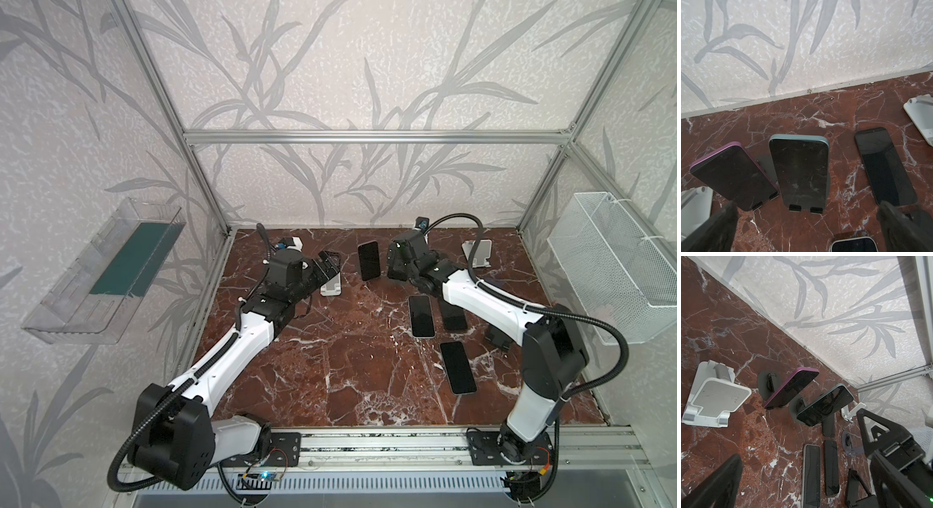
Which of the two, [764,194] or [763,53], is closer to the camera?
[764,194]

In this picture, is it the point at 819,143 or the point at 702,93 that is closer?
the point at 819,143

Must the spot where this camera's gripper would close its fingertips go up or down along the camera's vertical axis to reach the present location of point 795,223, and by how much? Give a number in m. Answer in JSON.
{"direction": "down", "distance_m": 0.116}

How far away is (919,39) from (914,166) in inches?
12.00

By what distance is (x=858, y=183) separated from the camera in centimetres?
28.0

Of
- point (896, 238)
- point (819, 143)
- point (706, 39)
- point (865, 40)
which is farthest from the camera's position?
point (865, 40)

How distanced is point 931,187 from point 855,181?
136mm

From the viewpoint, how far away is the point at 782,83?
421mm

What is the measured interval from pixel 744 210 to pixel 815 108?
0.879 feet

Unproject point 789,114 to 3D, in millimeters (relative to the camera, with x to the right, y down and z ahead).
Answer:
(-47, -29, 384)

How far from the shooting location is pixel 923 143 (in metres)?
0.305

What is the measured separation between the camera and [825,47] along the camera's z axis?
355 millimetres

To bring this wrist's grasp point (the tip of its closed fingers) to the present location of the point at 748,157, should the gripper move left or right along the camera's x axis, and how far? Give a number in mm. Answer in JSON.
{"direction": "left", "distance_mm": 84}

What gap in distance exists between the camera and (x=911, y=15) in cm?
32.4

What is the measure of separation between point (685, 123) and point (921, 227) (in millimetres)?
593

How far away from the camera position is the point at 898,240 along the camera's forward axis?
7.6 cm

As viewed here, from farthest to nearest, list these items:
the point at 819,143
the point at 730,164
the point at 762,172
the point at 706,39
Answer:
the point at 706,39, the point at 762,172, the point at 730,164, the point at 819,143

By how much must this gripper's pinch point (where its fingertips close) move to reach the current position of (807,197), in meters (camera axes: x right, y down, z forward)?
(0.003, 0.050, 0.121)

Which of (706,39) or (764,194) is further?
(706,39)

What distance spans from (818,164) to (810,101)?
249 millimetres

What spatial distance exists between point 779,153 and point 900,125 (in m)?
0.300

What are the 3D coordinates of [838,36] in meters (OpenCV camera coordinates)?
(0.075, -0.198, 0.340)

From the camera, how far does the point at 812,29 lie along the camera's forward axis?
320 millimetres

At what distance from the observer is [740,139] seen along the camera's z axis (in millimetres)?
363

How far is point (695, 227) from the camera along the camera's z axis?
27.2 cm

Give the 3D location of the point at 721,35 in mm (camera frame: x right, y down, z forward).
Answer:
(-184, -183, 305)

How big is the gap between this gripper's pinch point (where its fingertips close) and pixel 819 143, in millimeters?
70
